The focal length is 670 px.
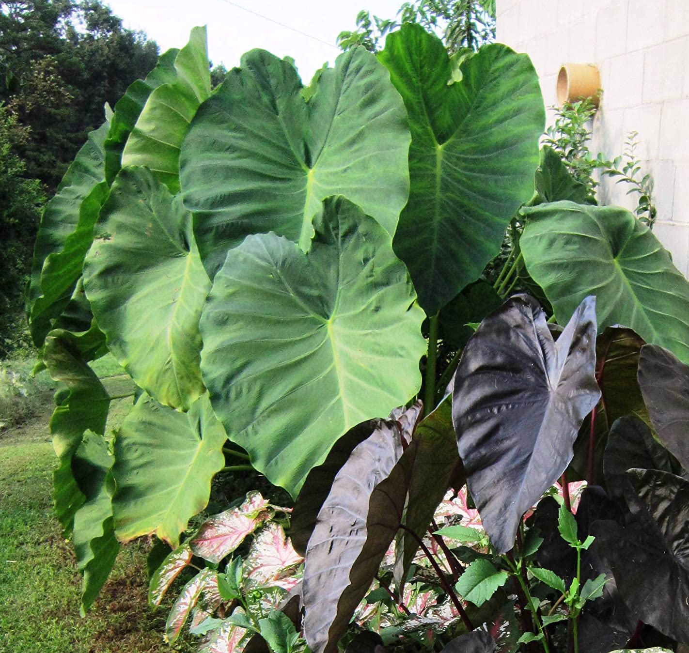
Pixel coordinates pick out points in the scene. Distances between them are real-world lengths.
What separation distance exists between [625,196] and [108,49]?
52.6 feet

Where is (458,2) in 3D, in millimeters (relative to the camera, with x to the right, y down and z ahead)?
(786, -2232, 4603)

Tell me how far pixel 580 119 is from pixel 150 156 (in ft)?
4.92

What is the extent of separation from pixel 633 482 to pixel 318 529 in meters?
0.29

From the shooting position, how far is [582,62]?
248 cm

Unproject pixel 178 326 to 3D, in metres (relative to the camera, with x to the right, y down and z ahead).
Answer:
(-0.35, 0.00, 1.41)

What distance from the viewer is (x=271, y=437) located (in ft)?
3.34

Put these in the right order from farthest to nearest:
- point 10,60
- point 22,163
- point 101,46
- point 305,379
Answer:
point 101,46 → point 10,60 → point 22,163 → point 305,379

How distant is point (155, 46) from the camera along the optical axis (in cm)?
1741

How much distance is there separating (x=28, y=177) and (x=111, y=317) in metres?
12.0

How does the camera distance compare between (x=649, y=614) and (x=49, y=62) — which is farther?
(x=49, y=62)

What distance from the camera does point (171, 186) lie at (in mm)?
1877

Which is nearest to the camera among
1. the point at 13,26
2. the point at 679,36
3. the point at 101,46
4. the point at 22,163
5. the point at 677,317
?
the point at 677,317

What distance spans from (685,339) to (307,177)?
836 mm

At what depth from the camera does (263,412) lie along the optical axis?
3.41 ft

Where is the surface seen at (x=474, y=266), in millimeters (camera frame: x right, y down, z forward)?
(287, -133, 1485)

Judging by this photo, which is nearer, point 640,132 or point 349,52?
point 349,52

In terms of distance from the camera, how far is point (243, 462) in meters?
2.45

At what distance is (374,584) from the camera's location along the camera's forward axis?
98 centimetres

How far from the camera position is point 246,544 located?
183cm

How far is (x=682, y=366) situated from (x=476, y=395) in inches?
8.2

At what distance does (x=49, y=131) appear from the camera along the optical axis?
12.7 m
